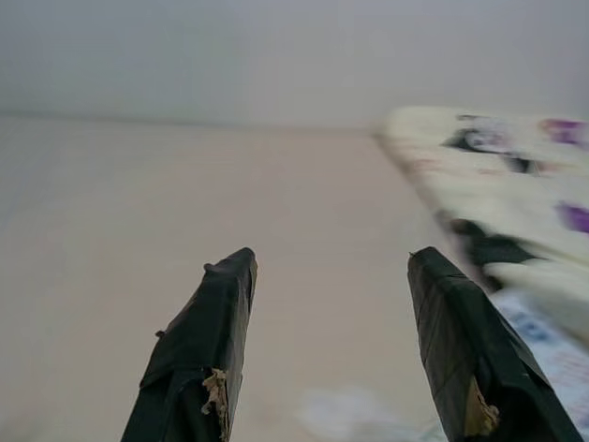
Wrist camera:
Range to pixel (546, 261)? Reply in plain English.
In this image, the depth of pixel (546, 261) is roughly 53.0 cm.

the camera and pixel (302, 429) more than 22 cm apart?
Yes

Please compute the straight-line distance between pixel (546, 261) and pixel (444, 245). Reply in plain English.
Pixel (444, 245) lies at a distance from pixel (546, 261) of about 14.1 cm.

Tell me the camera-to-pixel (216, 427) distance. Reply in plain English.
Pixel (216, 427) has a depth from the camera of 6.9 cm.

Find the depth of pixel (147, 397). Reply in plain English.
Measured from the camera, pixel (147, 397) is 6.1 cm away.

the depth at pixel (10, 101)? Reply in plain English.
The camera sees pixel (10, 101) at a depth of 90.9 cm.

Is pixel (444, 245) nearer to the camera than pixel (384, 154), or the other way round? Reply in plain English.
Comparing how far pixel (384, 154) and pixel (444, 245) are from the camera, the nearer is pixel (444, 245).

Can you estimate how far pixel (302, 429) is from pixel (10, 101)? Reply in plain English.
Pixel (10, 101) and pixel (302, 429) sit about 100.1 cm from each other.

